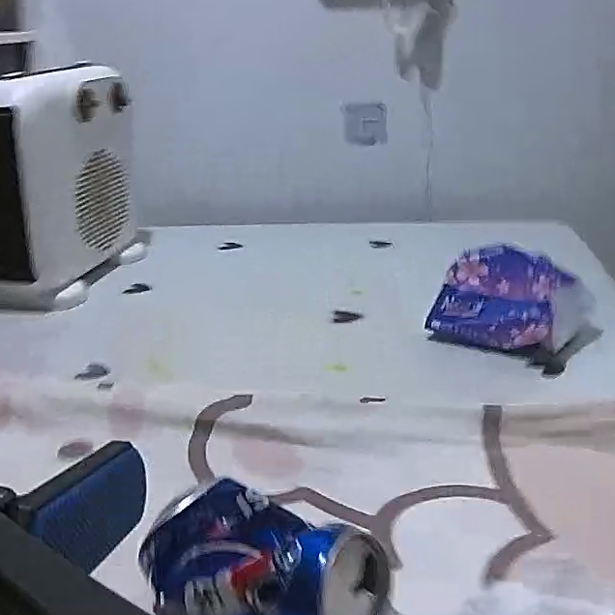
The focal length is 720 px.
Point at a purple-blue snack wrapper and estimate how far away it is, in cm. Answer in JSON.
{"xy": [497, 307], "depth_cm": 58.9}
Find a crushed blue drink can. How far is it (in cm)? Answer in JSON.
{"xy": [265, 563], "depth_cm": 28.6}
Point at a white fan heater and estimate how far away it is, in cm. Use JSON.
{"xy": [57, 181], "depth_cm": 67.2}
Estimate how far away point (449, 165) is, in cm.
97.7
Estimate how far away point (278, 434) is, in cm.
46.1
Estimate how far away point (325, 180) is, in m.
0.989
